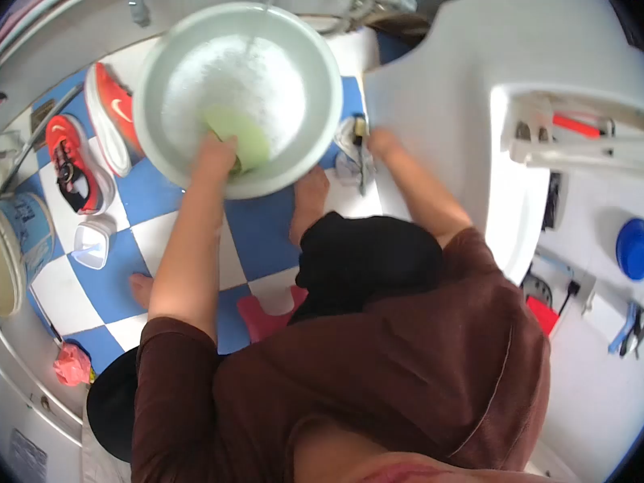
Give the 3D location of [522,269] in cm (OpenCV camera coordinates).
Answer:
(59.9, 8.5, 55.6)

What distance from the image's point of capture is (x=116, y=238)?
0.457 meters

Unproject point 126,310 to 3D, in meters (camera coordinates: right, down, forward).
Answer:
(-0.572, 0.206, 0.541)

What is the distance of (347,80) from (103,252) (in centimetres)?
73.5

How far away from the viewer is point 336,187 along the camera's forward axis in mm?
651

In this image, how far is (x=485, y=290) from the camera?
189 mm

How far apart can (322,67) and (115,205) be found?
55.8cm

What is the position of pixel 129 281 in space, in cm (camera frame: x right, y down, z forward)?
(-51.5, 11.1, 51.3)

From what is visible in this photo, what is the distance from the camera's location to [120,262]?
0.479 meters

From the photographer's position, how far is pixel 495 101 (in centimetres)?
26.0

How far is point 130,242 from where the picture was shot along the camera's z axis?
19.01 inches

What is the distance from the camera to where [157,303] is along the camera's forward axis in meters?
0.251

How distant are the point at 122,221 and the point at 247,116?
0.389 meters

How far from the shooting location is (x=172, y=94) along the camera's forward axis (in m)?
0.368

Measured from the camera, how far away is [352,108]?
605 mm
